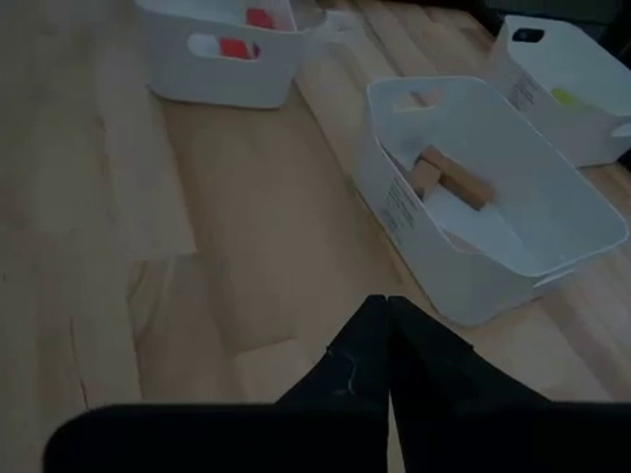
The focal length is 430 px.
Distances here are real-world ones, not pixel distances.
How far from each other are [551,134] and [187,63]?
38.2 centimetres

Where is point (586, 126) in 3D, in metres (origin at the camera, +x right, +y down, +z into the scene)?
(0.283, -0.115, 0.423)

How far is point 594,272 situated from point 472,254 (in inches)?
7.94

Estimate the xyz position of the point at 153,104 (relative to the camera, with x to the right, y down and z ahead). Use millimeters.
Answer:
(-141, -115, 382)

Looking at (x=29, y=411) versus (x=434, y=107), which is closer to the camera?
(x=29, y=411)

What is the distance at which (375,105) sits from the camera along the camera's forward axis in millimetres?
342

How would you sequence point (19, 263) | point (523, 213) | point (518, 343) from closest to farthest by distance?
point (19, 263) < point (518, 343) < point (523, 213)

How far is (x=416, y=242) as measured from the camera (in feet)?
0.996

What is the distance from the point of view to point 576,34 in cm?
53.9

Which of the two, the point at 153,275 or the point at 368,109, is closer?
the point at 153,275

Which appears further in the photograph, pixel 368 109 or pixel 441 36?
pixel 441 36

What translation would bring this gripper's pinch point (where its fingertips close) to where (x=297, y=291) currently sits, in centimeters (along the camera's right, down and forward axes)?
(-3.0, 1.8, 18.7)

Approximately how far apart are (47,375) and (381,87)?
286mm

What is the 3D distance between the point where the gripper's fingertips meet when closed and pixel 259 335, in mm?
175

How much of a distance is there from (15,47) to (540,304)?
49.8 centimetres

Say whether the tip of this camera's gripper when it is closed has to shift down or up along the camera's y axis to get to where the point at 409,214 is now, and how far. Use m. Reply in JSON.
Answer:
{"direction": "up", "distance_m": 0.035}

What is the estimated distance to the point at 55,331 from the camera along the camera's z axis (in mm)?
247

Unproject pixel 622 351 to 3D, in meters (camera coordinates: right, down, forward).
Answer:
(0.246, 0.092, 0.321)

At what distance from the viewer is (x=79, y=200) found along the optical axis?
30.4cm

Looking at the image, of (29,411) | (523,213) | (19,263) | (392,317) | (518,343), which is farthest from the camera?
(523,213)

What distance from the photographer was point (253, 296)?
0.285 meters

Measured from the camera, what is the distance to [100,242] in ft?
0.942

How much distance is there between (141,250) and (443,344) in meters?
0.255

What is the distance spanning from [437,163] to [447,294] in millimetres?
142

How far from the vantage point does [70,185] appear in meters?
0.310

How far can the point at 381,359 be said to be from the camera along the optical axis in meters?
0.070

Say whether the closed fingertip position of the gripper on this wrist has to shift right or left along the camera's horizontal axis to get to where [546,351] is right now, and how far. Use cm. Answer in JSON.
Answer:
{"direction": "right", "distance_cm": 15.4}
